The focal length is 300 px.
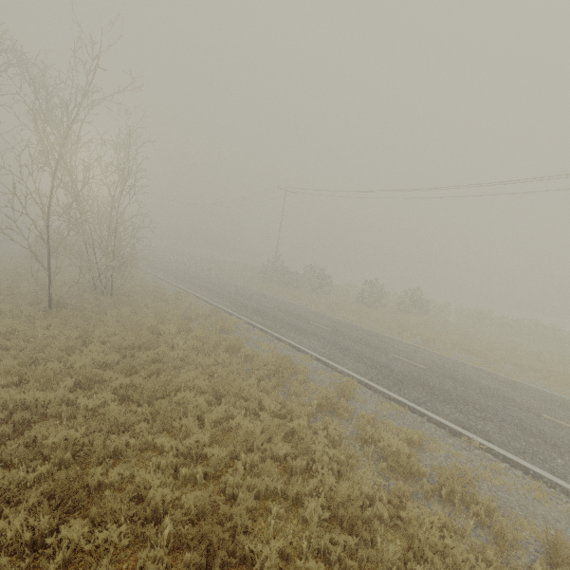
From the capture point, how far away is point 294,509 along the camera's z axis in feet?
18.3

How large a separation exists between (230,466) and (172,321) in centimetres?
1052

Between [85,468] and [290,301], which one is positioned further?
[290,301]

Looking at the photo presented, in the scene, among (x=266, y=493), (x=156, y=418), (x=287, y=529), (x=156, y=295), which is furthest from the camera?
(x=156, y=295)

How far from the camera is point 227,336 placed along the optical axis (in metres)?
13.9

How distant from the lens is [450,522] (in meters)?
5.26

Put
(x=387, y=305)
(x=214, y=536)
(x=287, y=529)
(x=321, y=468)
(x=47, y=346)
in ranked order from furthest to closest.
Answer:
(x=387, y=305)
(x=47, y=346)
(x=321, y=468)
(x=287, y=529)
(x=214, y=536)

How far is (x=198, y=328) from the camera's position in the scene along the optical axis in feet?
47.4

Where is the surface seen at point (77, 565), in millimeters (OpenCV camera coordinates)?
(-2929, 3975, 4269)

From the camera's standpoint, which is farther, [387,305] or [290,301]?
[387,305]

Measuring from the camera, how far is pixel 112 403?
7.48 m

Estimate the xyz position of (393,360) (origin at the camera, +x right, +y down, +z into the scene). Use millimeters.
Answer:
(4882, 3456, 13513)

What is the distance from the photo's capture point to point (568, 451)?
7879 millimetres

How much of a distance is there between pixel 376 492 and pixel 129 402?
6.75 metres

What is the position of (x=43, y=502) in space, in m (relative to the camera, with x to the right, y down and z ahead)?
(-3.78, 3.42, 4.77)

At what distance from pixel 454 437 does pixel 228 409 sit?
6.34m

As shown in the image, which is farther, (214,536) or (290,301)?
(290,301)

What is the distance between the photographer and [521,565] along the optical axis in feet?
15.8

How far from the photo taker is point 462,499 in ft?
19.7

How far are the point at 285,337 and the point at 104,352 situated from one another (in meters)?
7.92

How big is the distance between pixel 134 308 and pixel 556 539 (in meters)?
18.7

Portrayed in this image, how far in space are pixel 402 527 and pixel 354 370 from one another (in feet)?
22.8
